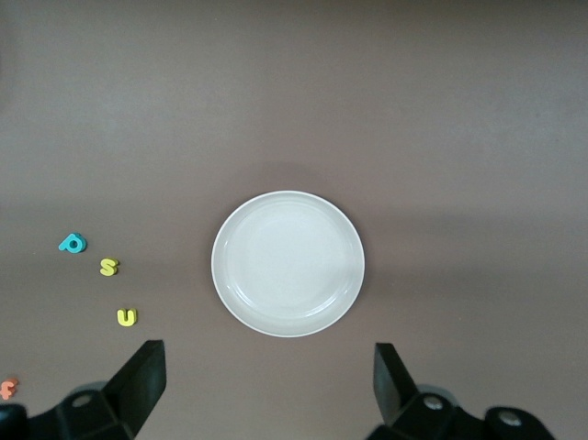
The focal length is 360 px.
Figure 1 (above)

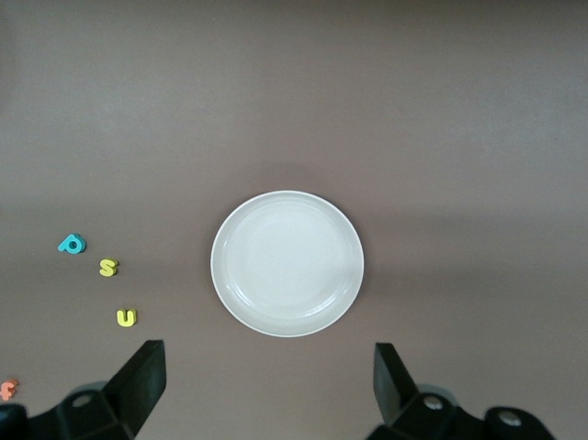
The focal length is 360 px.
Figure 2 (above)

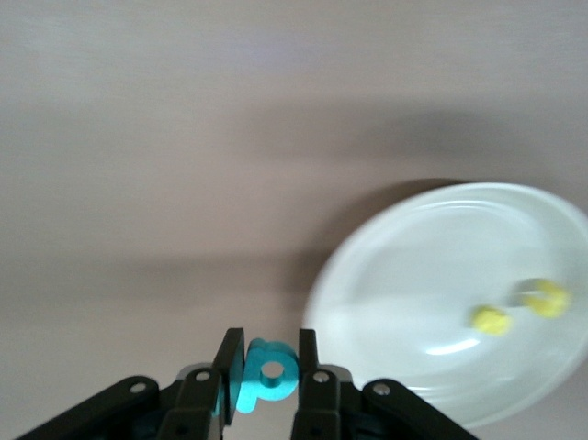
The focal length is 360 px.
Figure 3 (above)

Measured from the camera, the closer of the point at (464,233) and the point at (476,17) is the point at (476,17).
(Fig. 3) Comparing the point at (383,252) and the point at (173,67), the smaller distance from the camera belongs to the point at (173,67).
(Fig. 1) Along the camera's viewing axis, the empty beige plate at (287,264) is 484 mm out.
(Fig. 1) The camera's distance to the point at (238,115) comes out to 452 mm.
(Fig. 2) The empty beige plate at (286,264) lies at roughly 484 mm from the camera.
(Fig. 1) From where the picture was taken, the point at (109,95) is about 451 mm away.
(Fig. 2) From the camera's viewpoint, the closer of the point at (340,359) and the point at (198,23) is the point at (198,23).
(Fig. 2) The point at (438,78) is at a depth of 439 mm.
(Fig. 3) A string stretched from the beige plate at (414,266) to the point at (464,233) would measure 39 mm.
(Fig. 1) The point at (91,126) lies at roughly 459 mm from the camera.
